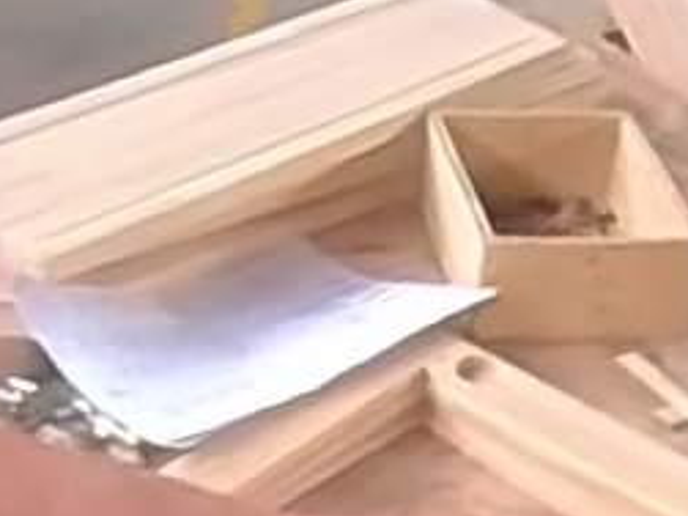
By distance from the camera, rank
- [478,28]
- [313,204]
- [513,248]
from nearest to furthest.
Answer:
[513,248], [313,204], [478,28]

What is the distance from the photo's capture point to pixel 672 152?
1.594 metres

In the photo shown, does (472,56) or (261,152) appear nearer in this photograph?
(261,152)

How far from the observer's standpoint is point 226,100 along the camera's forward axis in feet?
4.676

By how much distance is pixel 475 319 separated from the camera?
1.285 meters

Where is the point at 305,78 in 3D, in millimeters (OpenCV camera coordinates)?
(-32, -148, 1474)

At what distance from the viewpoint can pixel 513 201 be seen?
1.493 metres

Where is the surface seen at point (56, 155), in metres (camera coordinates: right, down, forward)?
(-0.216, -0.077, 1.335)

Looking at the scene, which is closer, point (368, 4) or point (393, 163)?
point (393, 163)

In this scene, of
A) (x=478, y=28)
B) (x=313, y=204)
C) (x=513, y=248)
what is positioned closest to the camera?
(x=513, y=248)

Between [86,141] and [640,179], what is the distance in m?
0.446

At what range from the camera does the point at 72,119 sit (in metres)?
1.371

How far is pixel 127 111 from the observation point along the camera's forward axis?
1383 mm

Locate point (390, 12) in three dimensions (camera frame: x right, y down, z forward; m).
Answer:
(0.042, -0.221, 1.613)

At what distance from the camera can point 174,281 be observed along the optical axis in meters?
1.345

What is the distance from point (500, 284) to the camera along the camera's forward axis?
127.9cm

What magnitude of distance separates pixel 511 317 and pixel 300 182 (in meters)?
0.207

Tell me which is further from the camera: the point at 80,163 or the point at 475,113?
the point at 475,113

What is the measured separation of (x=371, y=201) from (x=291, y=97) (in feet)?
0.351

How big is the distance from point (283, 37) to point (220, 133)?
0.622 ft

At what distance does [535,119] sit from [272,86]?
221 mm

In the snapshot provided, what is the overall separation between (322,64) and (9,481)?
119.9 centimetres

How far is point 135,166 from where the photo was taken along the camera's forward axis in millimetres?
1319
